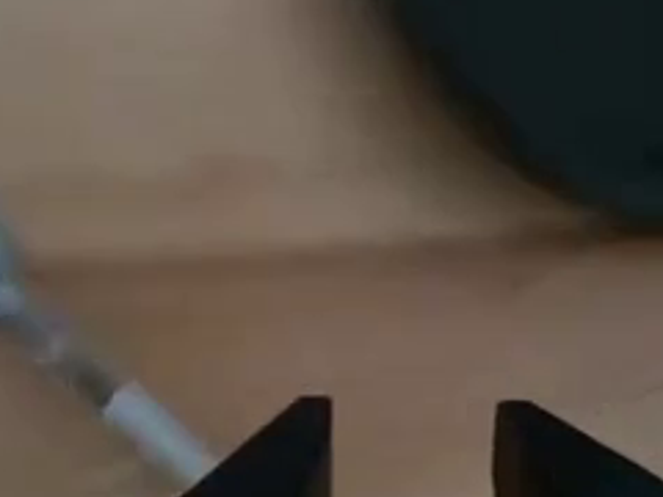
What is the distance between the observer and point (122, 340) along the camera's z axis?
0.500ft

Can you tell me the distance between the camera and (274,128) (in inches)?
6.39

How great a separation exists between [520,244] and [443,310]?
0.068 ft

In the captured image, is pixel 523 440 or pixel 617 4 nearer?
pixel 523 440

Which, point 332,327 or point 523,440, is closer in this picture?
point 523,440

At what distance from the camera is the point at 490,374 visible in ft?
0.56

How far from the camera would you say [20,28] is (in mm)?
151

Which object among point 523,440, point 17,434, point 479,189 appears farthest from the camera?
point 479,189

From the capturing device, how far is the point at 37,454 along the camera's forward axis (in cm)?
14.7

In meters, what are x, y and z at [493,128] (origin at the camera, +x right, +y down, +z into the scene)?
(0.031, -0.023, 0.172)

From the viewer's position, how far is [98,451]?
0.492 feet

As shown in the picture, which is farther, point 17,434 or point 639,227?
point 639,227

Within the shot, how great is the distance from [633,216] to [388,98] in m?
0.05

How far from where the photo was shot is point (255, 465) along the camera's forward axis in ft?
0.27

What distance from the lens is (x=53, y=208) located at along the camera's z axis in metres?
0.15

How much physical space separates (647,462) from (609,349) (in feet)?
0.08

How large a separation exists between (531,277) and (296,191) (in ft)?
0.16

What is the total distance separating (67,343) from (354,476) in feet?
0.18

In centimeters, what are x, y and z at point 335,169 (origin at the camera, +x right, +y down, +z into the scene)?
(0.1, -1.4, 16.5)

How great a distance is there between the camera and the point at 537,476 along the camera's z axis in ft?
0.28

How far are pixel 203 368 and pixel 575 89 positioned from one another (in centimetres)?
9.0

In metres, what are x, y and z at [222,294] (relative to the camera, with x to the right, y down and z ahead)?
(-0.019, 0.008, 0.158)

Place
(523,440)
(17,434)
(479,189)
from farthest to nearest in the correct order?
(479,189)
(17,434)
(523,440)
